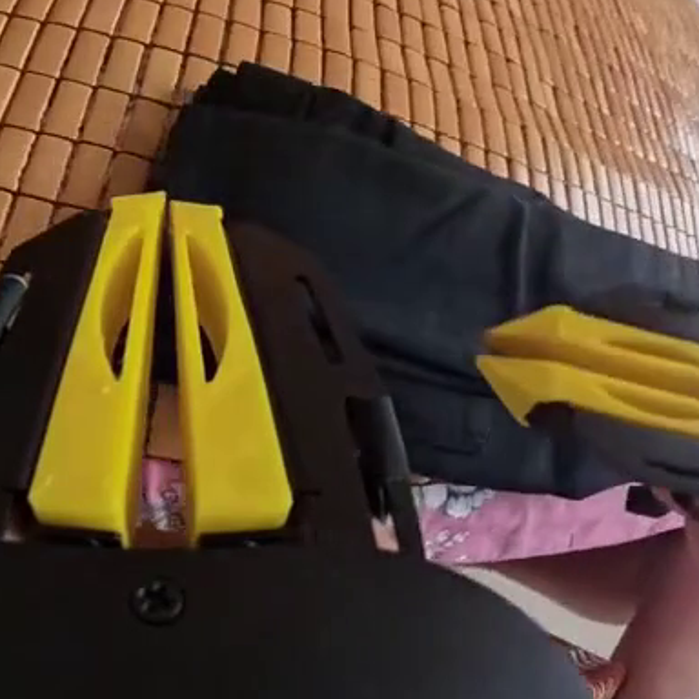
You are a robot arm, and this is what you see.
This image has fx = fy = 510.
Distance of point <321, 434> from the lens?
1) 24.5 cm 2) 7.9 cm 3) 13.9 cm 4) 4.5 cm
2
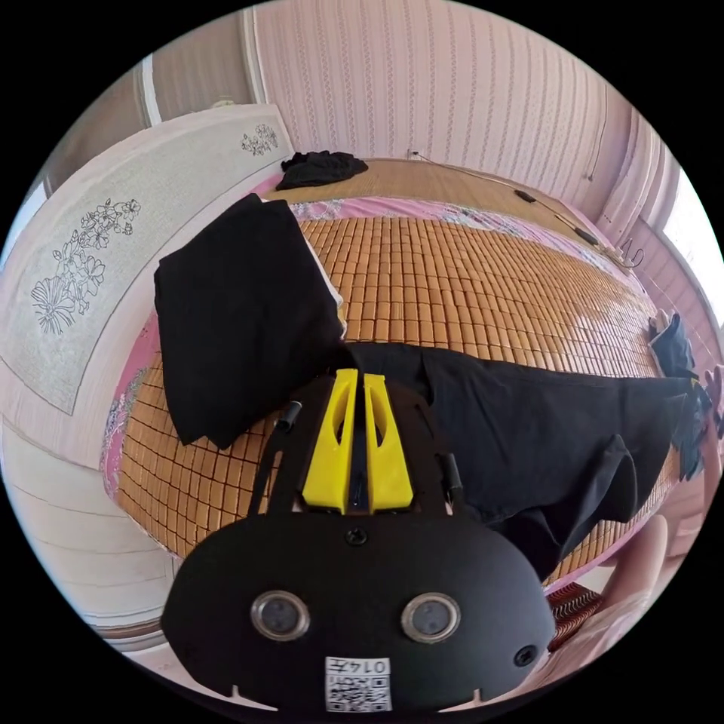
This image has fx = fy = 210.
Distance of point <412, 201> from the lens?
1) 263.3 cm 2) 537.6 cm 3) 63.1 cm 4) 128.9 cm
3
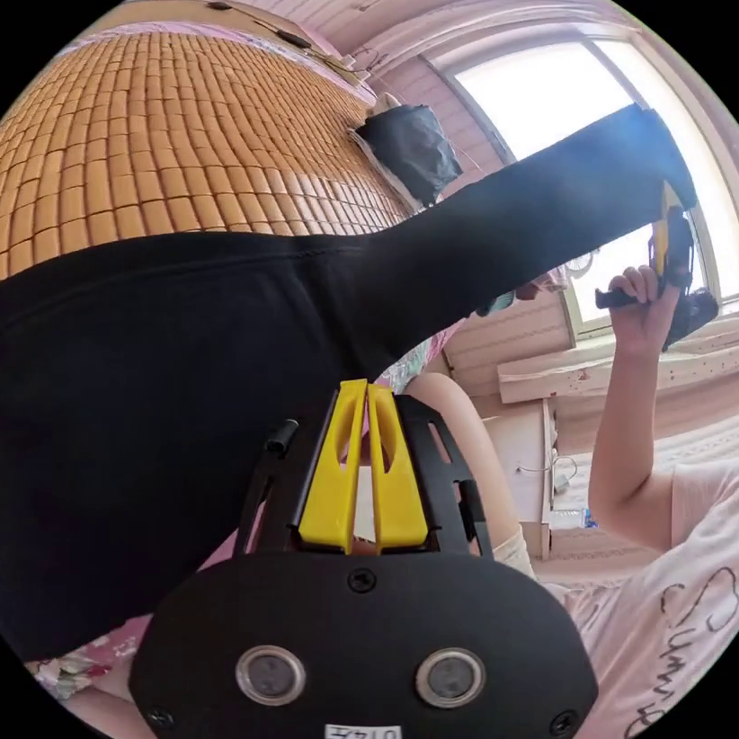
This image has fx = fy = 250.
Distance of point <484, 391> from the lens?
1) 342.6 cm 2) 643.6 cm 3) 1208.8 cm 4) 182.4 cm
4
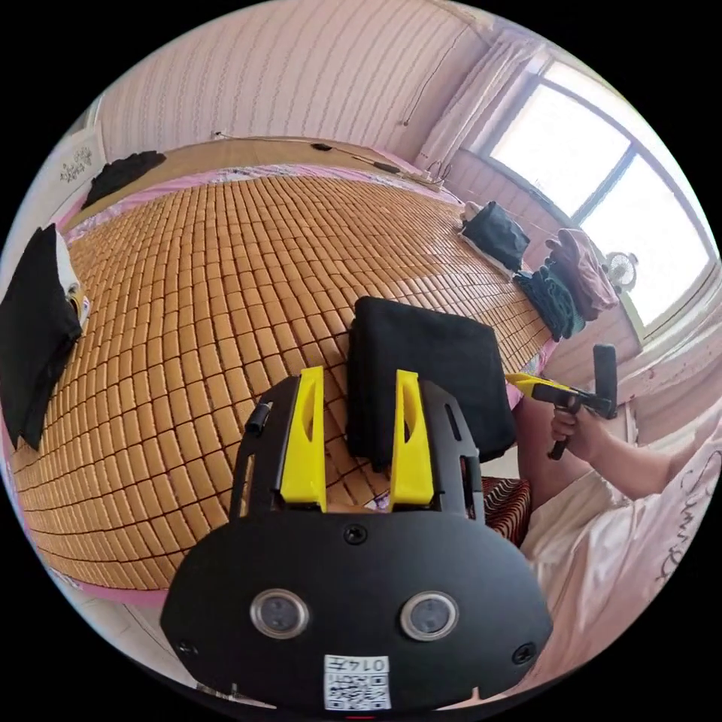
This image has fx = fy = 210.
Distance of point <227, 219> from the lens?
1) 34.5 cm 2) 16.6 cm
1
